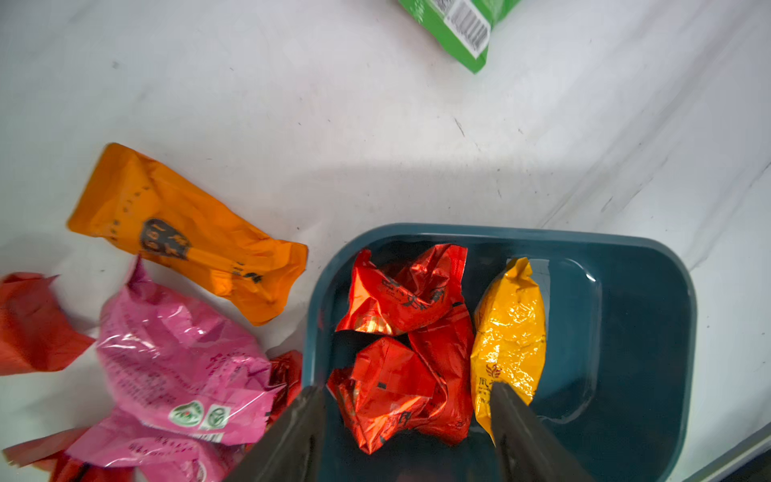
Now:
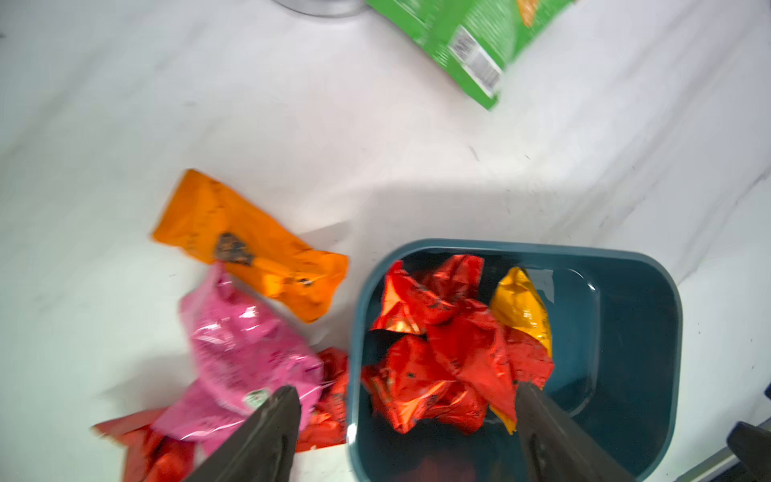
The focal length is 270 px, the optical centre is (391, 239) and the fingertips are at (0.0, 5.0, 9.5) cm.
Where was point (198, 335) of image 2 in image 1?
[110, 343]
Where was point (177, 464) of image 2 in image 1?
out of view
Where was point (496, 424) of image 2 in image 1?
[482, 434]
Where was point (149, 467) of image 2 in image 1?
out of view
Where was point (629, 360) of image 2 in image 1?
[636, 361]
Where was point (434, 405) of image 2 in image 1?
[409, 419]
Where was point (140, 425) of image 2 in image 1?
[52, 452]
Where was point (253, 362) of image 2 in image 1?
[187, 370]
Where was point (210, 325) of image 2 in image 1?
[124, 331]
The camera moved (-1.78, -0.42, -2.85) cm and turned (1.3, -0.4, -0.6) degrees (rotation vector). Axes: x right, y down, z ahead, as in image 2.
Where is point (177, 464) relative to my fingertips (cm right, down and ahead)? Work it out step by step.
Match in image 1: out of view, so can't triangulate
Depth ~ 16.3 cm
Right of the camera ~ -13.0 cm
Down from the camera ~ 12.8 cm
Offset = (right, down, depth) - fingertips = (-13.0, 12.8, 16.3) - (0.0, 5.0, 9.5) = (-13.0, 7.8, 6.8) cm
If I closed now, would that point be between the fingertips? no
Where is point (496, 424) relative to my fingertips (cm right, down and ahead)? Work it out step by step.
Match in image 1: (482, 434)
Lens distortion: small
Without the rotation = (482, 434) rotated by (-1.3, 0.4, 0.6) degrees = (484, 445)
Parallax in y = 445 - 424 = 21 px
Pixels from centre = 445 - 239 = 206 px
Depth = (focal length * move down - pixels from centre * move ahead) / parallax = (270 * (-0.42) - 206 * (-2.85)) / 21 = (-113.4 - (-587.1)) / 21 = 473.7 / 21 = 22.6 cm
Right of the camera ~ 8.8 cm
Down from the camera ~ 14.5 cm
Offset = (right, down, depth) - fingertips = (8.8, 14.5, 22.6) - (0.0, 5.0, 9.5) = (8.8, 9.5, 13.1) cm
If I closed now, would that point be between the fingertips? no
